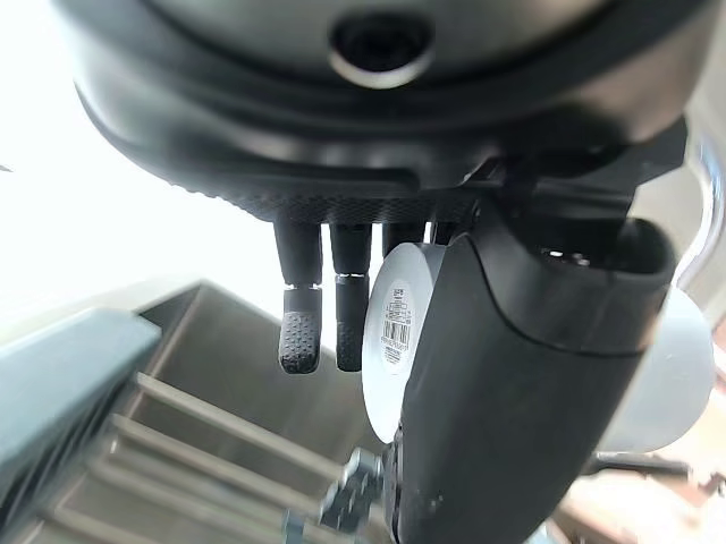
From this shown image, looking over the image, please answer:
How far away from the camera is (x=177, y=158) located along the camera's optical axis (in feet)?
0.19

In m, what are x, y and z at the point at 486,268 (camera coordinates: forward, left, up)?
(0.062, -0.019, 0.003)

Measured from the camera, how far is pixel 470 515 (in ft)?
0.24

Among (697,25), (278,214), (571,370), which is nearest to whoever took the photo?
(697,25)

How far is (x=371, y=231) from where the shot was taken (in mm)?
133

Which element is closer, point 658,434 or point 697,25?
point 697,25

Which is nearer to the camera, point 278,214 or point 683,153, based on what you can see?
point 683,153

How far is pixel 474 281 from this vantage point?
6.3cm

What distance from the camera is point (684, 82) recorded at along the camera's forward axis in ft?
0.15

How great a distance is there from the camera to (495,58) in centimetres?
4.5

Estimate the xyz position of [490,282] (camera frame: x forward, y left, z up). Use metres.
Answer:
(0.061, -0.020, 0.001)

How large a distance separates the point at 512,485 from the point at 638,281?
4.6 cm

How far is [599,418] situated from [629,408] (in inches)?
1.87

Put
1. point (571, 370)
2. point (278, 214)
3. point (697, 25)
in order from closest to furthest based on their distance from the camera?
point (697, 25), point (571, 370), point (278, 214)

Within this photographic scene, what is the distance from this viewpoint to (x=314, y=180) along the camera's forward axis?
0.197 feet

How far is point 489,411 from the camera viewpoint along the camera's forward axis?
65mm

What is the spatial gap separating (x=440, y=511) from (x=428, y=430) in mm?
19

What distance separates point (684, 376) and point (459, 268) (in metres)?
0.08

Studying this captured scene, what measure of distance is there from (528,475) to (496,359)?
0.03 meters

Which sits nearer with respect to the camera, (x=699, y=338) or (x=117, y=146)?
(x=117, y=146)

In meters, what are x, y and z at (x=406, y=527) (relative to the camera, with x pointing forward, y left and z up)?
(0.085, -0.007, -0.059)

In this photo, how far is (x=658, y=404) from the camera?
0.10m

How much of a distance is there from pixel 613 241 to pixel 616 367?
0.02m
